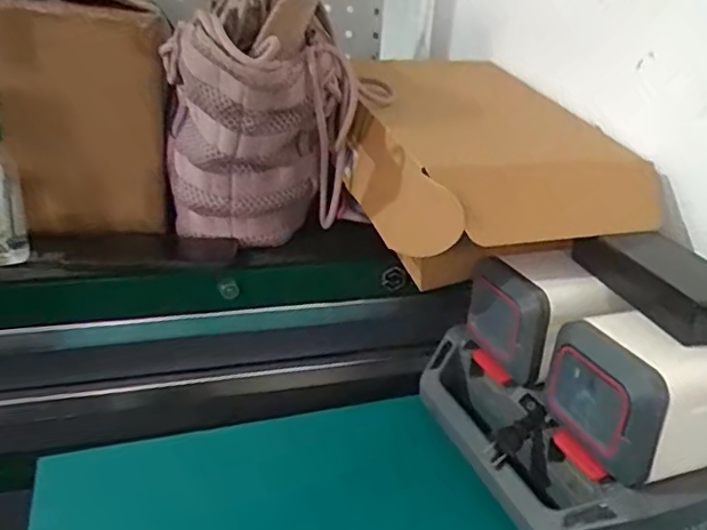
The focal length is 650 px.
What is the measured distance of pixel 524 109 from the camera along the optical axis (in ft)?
2.342

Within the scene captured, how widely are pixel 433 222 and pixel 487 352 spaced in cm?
14.4

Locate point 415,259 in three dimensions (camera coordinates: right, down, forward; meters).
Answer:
(0.059, -0.005, 0.615)

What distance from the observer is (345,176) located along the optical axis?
682 millimetres

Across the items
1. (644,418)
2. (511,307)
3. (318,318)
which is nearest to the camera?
(644,418)

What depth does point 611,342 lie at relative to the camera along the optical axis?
478 millimetres

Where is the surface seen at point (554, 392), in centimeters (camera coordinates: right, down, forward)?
(16.1, 10.2, 51.2)

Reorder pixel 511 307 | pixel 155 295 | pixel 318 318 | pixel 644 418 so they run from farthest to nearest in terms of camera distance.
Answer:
pixel 318 318
pixel 155 295
pixel 511 307
pixel 644 418

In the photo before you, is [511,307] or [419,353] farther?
[419,353]

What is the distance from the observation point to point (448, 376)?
66.4 cm

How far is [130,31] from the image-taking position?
2.020 feet

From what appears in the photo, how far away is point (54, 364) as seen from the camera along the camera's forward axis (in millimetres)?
631

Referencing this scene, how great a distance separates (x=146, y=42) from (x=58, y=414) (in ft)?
1.225

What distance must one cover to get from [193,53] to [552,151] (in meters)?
0.388

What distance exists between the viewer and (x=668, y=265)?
1.759 feet

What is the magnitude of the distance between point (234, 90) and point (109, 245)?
20.5 centimetres

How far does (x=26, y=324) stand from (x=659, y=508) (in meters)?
0.550

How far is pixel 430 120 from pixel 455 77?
0.094 meters

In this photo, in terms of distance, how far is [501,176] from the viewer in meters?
0.581

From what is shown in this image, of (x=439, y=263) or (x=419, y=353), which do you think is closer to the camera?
(x=439, y=263)

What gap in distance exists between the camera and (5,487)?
2.166ft

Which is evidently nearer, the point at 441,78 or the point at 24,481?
the point at 24,481

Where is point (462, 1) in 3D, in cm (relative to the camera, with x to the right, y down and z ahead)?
(20.0, -48.5, 118.5)
